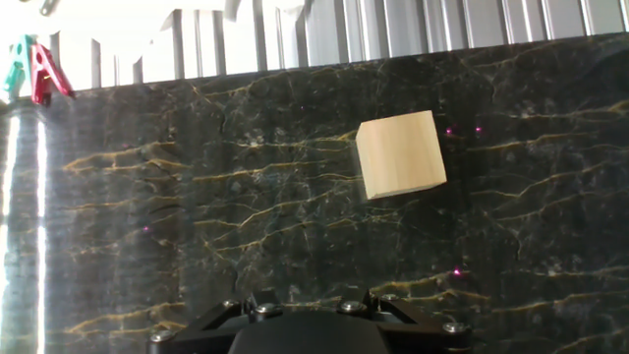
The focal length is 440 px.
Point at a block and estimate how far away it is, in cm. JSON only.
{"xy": [403, 168], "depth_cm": 35.7}
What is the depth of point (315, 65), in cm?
42.9
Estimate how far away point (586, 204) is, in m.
0.409
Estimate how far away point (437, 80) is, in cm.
42.5
